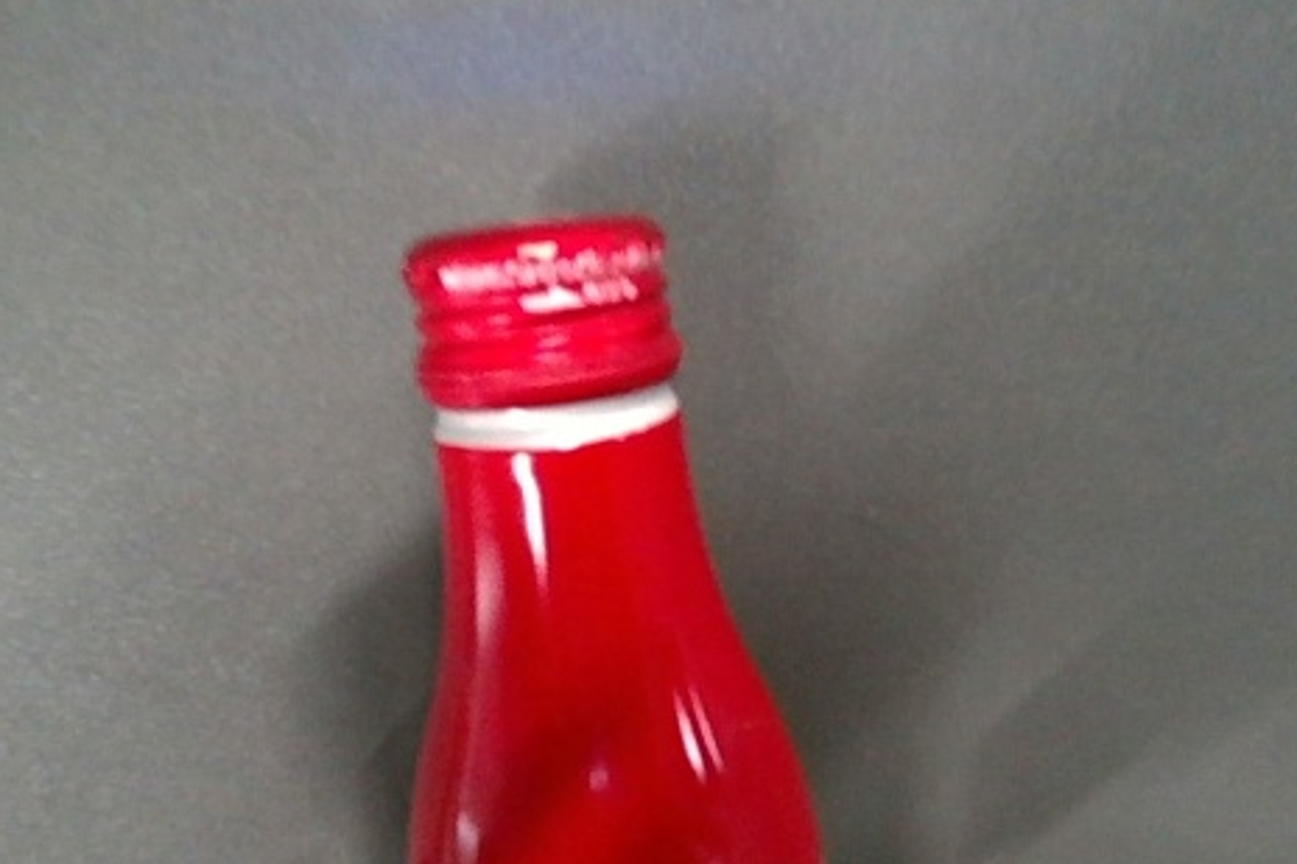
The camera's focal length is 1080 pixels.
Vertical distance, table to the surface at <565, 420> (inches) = 1.2
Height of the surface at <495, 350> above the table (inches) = 1.2
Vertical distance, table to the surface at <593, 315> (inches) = 1.2
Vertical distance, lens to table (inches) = 5.7
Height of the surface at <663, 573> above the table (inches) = 1.2
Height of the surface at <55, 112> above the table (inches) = 0.0
